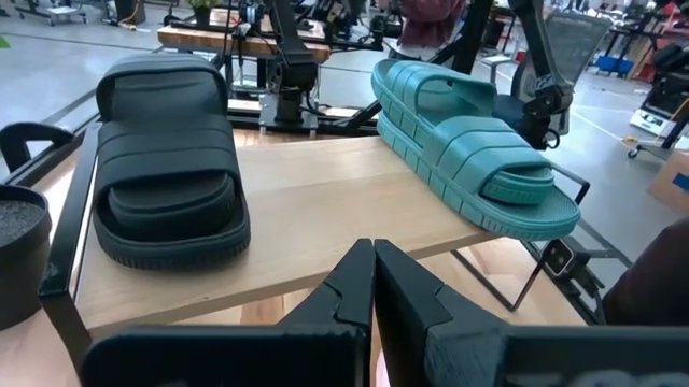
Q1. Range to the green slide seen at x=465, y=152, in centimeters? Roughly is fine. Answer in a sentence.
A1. Looking through the camera, the green slide seen at x=465, y=152 is about 30cm away.

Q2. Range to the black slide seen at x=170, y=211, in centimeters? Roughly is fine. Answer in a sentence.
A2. Looking through the camera, the black slide seen at x=170, y=211 is about 20cm away.

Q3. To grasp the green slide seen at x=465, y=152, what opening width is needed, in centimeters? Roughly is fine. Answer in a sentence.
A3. A grasp on the green slide seen at x=465, y=152 requires a jaw opening of about 10cm.

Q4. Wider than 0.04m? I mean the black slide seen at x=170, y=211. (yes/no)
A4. Yes.

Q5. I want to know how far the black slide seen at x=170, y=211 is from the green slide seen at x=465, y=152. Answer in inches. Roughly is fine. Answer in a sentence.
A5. Measured point to point, the black slide seen at x=170, y=211 and the green slide seen at x=465, y=152 are 9in apart.

